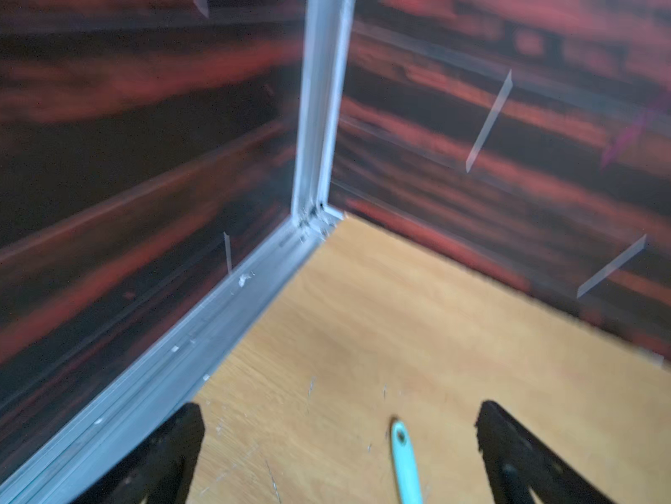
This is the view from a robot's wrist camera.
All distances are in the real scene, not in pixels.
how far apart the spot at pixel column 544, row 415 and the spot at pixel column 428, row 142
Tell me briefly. roughly 0.351 metres
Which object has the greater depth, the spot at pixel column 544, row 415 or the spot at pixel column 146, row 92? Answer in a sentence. The farther one is the spot at pixel column 544, row 415.
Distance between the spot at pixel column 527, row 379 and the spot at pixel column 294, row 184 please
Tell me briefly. Looks like 0.432 metres.
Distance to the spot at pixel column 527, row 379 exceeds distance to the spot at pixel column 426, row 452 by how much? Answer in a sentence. The spot at pixel column 527, row 379 is farther by 0.073 metres.
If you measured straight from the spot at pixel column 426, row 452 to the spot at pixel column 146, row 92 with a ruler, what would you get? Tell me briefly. About 0.401 metres, straight-line.
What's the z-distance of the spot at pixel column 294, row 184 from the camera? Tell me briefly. Around 0.498 metres.
